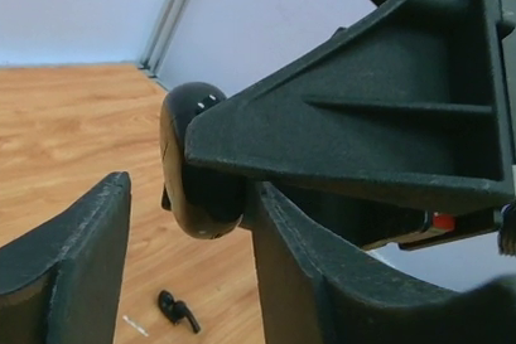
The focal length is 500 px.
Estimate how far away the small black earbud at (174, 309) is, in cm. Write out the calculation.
True size ≈ 4.7 cm
Edges: (158, 293), (197, 331)
Size in pixels = sqrt((197 - 158)^2 + (331 - 293)^2) = 54 px
Depth = focal length * true size / size in pixels = 500 * 4.7 / 54 = 43.5 cm
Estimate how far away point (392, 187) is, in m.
0.123
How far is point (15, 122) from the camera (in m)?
0.586
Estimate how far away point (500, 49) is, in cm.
13.8
